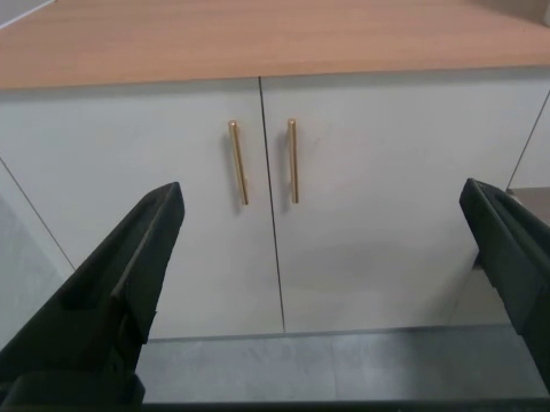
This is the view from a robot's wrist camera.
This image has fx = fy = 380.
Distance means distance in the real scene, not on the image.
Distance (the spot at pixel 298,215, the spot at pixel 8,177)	43.1 cm
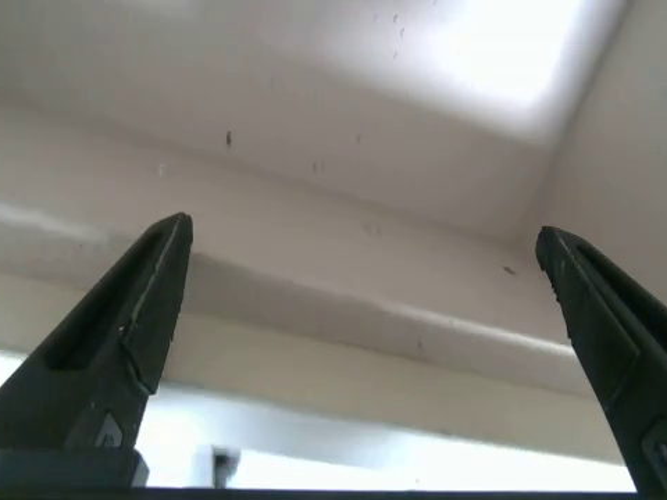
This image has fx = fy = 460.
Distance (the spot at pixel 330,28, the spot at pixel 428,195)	10.7 cm
